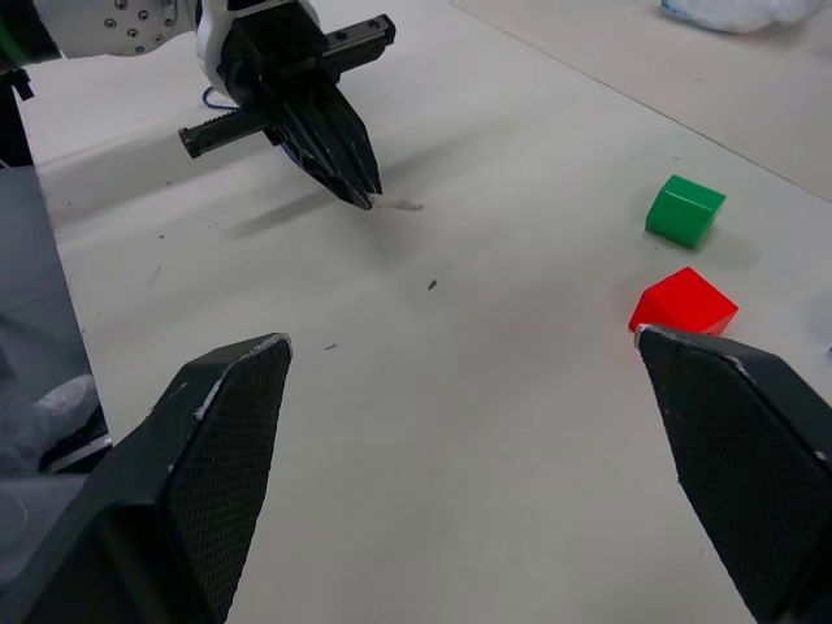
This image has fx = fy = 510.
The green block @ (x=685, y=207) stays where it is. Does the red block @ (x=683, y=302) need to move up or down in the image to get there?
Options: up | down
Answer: up
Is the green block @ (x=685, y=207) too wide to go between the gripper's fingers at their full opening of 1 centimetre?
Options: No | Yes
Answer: Yes
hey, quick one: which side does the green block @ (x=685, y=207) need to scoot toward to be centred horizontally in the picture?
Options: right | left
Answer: left
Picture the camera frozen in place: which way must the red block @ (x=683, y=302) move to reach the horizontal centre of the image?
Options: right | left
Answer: left
